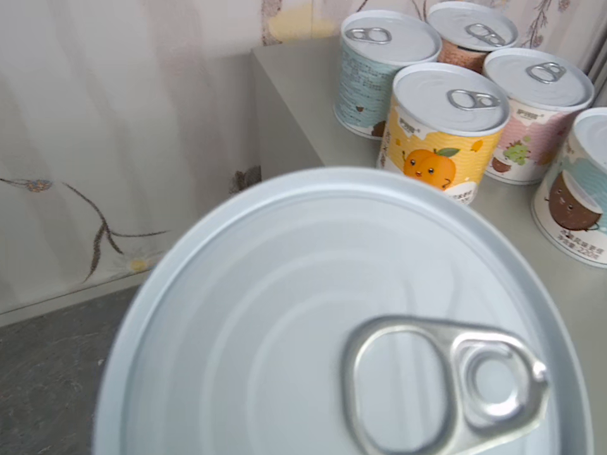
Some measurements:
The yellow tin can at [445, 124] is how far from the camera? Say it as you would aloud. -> twenty-five centimetres
